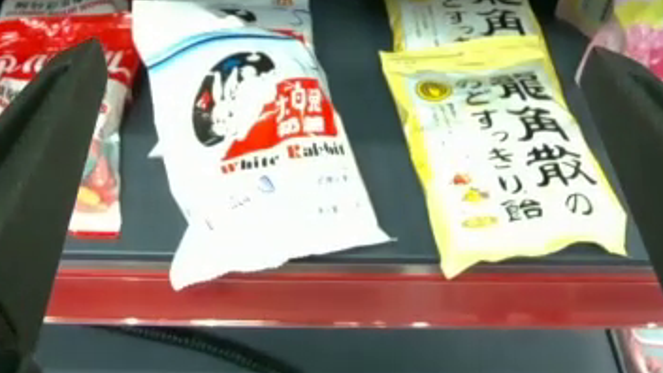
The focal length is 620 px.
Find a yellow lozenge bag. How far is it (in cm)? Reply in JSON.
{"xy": [518, 193], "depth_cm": 35.1}
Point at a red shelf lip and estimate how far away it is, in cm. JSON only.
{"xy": [368, 298], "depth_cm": 34.5}
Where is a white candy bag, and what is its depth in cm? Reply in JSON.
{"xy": [268, 187], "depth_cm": 33.0}
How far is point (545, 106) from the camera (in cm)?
39.3
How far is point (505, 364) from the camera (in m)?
0.621
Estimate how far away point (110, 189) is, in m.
0.365
